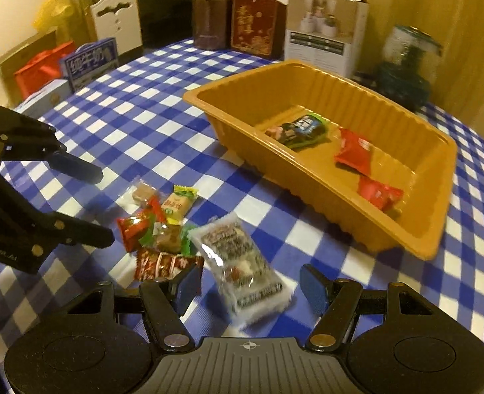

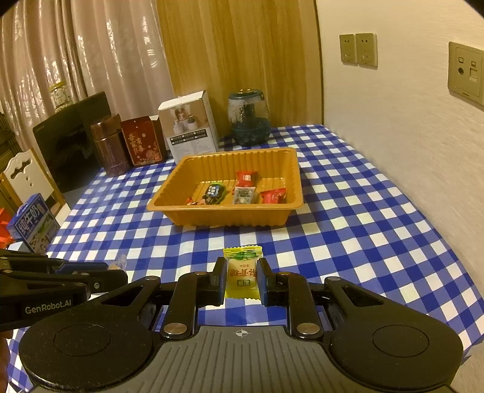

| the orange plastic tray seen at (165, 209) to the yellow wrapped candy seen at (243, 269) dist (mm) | 274 |
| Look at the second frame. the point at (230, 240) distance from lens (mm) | 385 |
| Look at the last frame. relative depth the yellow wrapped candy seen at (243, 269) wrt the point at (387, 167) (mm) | -314 |
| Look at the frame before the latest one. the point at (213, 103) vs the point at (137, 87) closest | point at (213, 103) |
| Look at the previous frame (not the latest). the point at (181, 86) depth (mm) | 399 |
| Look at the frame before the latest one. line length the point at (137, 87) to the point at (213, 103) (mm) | 228 |
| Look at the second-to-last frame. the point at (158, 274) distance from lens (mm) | 170 |
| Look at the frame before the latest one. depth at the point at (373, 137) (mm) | 301 |
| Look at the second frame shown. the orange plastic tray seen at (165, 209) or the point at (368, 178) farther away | point at (368, 178) |
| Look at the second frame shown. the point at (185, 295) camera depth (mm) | 74 |
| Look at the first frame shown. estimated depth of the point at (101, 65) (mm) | 745 |
